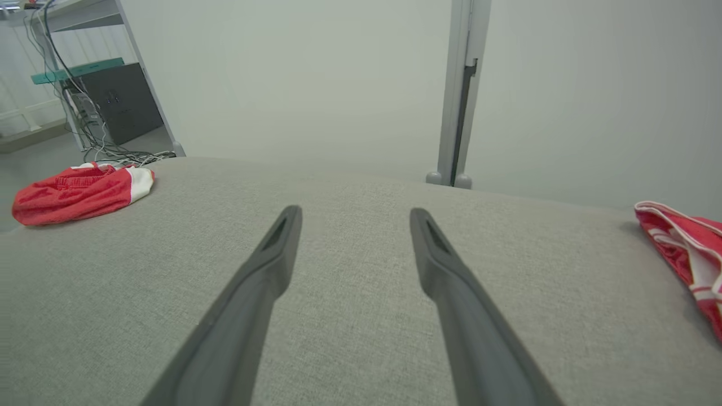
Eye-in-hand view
distance camera to the point at <135, 158> (mm) = 1593
nearest to cam (the point at <190, 34>|the point at <89, 245>) = point at <89, 245>
sensor-to-point at <561, 306> distance (mm) = 219
the point at <563, 352> vs the point at <641, 100> nearer camera = point at <563, 352>
Euclidean distance the point at <135, 158> to the point at <89, 245> (mm) = 1628
distance camera to the point at <184, 237> (mm) = 327
